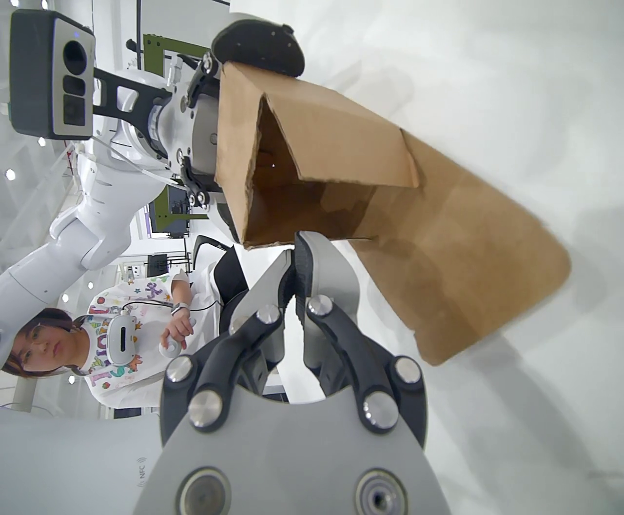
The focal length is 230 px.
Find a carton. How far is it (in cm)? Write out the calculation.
Location: (458, 258)
Endpoints: (218, 121), (521, 312)
Apparent span = √((521 − 218)² + (312 − 121)²) = 358 px
Real span ≈ 18.1 cm
Depth = focal length × real span / apparent span = 230 × 18.1 / 358 = 11.6 cm
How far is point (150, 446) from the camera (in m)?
0.328
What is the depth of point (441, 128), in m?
0.121
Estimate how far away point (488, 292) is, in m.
0.105
